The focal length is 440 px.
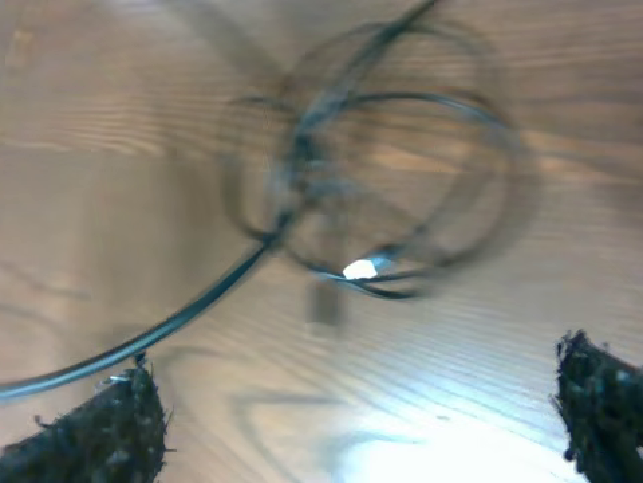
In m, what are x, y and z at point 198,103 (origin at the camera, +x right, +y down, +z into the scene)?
(-0.132, -0.149, 0.478)

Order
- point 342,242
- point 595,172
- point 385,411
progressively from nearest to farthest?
point 595,172, point 385,411, point 342,242

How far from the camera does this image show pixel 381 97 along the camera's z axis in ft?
1.14

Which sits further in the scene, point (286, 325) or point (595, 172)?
point (286, 325)

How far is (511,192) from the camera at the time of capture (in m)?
0.28

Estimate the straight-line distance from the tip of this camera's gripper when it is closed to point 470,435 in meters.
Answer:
0.21

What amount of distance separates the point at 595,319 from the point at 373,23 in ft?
0.93

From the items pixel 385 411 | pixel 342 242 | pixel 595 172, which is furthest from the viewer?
pixel 342 242

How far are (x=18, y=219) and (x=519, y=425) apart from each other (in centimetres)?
72.9

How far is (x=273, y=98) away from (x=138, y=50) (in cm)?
26.8

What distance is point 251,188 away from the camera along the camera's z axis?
0.41 metres

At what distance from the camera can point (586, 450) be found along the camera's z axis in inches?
3.33

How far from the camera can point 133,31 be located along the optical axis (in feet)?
1.91

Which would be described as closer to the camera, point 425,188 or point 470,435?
point 470,435

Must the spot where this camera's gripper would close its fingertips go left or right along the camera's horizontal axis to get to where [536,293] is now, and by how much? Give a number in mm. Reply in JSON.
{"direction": "right", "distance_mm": 127}

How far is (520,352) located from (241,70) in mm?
369

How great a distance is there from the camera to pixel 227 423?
380mm

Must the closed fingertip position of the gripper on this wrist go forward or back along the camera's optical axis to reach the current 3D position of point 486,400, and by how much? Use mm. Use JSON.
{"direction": "forward", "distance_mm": 171}

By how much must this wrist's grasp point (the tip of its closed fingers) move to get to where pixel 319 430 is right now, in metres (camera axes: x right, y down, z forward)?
(-0.006, 0.108, 0.234)

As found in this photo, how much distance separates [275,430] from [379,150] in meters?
0.24

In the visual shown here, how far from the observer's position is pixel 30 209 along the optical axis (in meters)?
0.66

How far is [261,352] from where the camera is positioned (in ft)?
1.22

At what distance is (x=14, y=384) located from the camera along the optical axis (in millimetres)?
599

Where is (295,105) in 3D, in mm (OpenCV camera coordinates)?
(-23, -124, 399)

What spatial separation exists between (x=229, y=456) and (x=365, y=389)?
146mm

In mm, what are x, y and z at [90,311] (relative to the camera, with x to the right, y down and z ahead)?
(-273, 83, 527)
